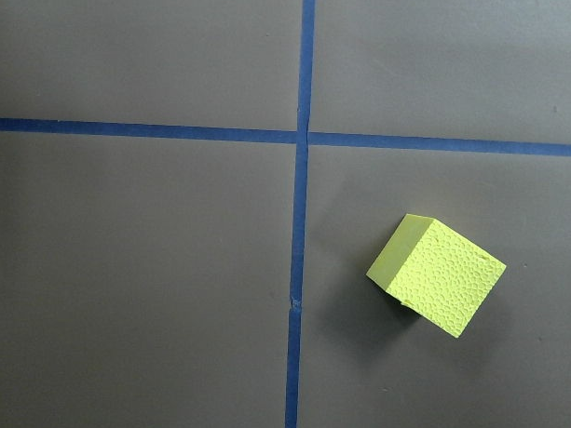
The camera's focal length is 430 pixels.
What is the depth value of the yellow-green block at column 437, row 273 in centimeters? Format: JSON -> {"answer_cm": 29}
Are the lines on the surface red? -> No, the lines are blue.
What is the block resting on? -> A grey surface
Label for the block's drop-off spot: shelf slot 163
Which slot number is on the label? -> The label gives slot 163.
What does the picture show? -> A yellow-green block with a textured face sits on a grey surface marked with crossing blue lines.
